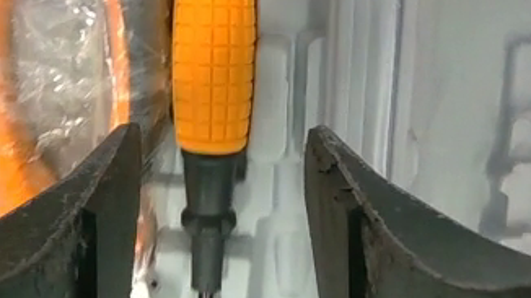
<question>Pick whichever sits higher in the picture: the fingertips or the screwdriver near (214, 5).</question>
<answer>the screwdriver near (214, 5)</answer>
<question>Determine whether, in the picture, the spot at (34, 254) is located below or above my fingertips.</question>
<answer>below</answer>
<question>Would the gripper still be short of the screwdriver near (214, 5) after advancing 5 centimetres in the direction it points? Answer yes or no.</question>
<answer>no</answer>
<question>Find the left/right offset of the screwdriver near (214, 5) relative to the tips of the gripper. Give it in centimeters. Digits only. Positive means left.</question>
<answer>+0.2</answer>
